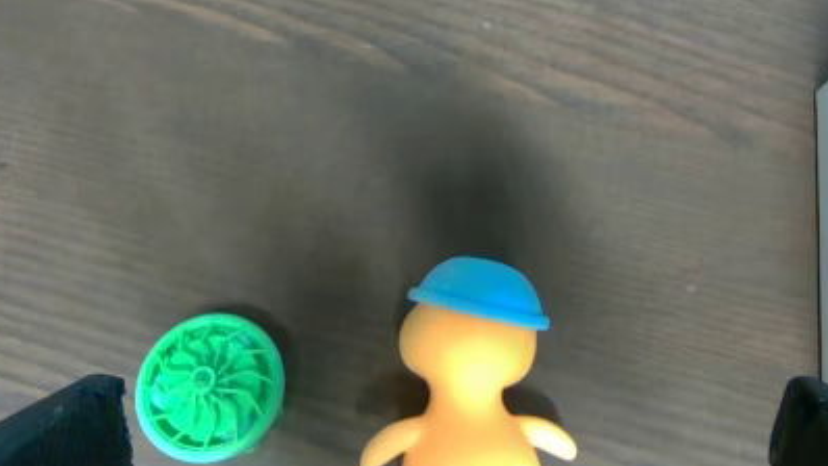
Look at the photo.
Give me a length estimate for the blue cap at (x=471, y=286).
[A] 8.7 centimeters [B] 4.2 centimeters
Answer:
[B]
